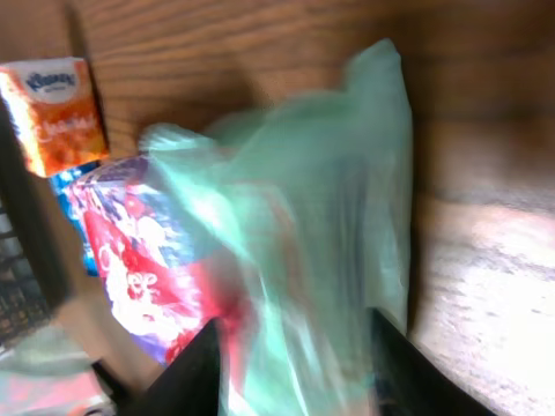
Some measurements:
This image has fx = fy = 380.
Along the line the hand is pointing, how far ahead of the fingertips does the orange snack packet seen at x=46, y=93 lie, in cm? ~17.6 cm.
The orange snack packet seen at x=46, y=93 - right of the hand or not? No.
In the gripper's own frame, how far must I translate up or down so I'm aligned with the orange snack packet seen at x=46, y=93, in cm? 3.8 cm up.
